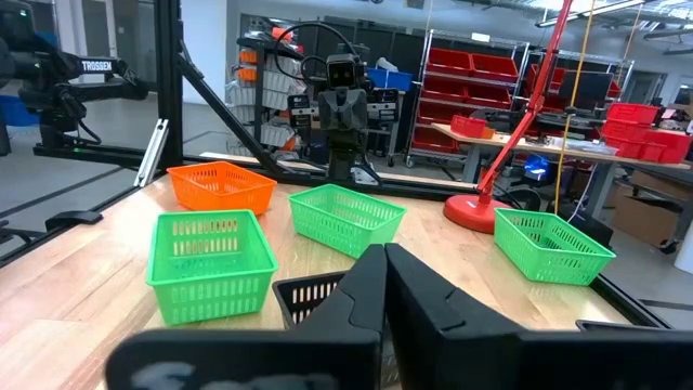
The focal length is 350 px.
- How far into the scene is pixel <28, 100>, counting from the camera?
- The depth is 66.2 centimeters.
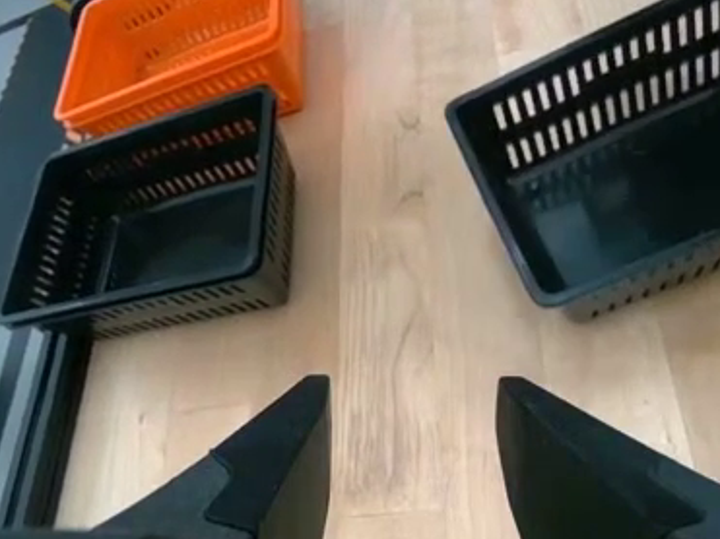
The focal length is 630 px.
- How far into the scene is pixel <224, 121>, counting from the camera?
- The depth is 34.6 centimeters.
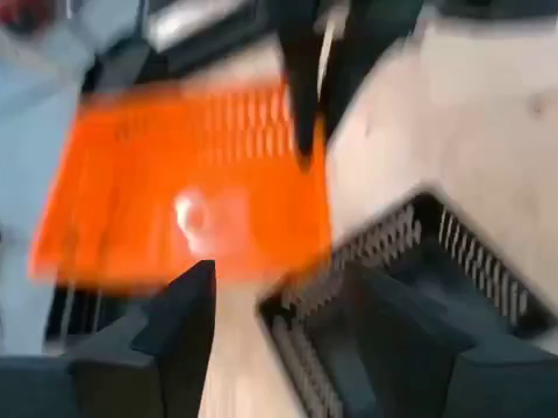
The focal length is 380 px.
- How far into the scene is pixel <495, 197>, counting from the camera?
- The depth is 29.8 centimeters.
